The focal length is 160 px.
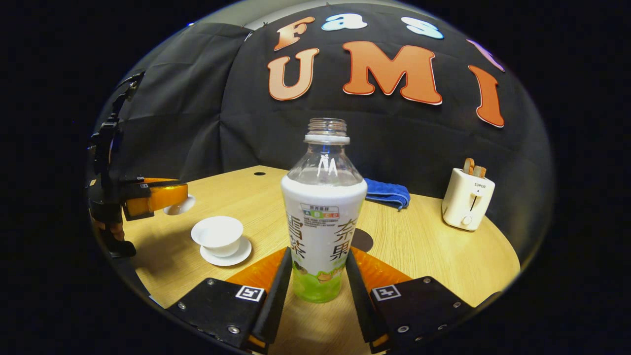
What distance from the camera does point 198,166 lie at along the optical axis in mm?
739

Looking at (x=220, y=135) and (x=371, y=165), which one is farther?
(x=220, y=135)

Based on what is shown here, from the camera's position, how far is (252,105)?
0.669 meters

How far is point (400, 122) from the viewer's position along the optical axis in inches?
17.01

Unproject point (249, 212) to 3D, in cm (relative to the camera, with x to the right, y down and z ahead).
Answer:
(-15.5, 8.1, 33.4)

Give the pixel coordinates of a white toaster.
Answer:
(467, 197)

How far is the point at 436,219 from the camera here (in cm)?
33.2

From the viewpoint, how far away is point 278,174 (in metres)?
0.643

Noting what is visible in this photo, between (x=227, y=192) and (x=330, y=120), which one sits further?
(x=227, y=192)

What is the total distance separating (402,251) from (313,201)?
248mm

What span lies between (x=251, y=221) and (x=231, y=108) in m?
0.811

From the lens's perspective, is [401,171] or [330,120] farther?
[401,171]

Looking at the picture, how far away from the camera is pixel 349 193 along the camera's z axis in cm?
8.5

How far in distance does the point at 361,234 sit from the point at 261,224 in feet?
0.653

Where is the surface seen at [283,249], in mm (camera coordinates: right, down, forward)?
(-32, 73, 135)

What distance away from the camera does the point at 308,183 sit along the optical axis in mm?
87

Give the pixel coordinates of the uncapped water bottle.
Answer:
(323, 217)

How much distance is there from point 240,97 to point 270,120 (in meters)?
0.300

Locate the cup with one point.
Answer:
(218,232)

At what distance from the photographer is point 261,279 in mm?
85

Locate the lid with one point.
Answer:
(180, 206)
